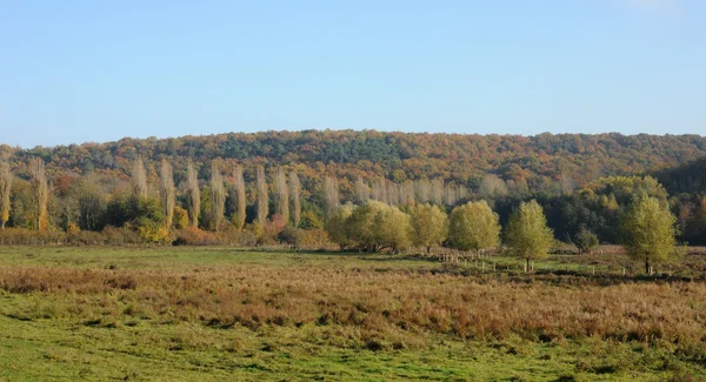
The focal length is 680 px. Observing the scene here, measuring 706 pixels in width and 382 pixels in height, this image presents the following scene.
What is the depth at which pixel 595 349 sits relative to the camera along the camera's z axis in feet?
54.4

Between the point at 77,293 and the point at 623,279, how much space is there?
1196 inches

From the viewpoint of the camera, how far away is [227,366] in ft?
47.6

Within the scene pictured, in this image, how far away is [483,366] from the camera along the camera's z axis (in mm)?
14812

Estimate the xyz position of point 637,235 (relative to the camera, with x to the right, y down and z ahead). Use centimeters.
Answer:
(2001, 315, 4816)

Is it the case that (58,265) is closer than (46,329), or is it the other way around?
(46,329)

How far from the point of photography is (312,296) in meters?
27.1

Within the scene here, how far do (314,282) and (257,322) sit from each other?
1399 centimetres

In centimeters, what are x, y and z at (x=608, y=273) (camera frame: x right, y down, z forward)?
(1719, 553, 4594)

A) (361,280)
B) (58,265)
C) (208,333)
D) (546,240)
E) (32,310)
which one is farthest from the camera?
(546,240)

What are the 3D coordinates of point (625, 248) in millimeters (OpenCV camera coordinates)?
(19742, 4179, 49562)

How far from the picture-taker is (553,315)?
71.6 ft

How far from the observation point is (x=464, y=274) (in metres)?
45.8

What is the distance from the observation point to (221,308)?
2294cm

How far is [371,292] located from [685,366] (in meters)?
16.3

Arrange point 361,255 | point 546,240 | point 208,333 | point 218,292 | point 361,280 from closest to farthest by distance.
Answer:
point 208,333
point 218,292
point 361,280
point 546,240
point 361,255

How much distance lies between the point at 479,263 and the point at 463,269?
29.6 feet

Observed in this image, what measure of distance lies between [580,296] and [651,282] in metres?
12.2

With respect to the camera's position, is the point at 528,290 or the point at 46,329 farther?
the point at 528,290

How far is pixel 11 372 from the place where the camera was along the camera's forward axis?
12.8 metres

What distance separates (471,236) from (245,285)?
124 feet

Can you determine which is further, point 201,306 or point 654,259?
point 654,259

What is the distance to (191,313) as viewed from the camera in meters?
22.3
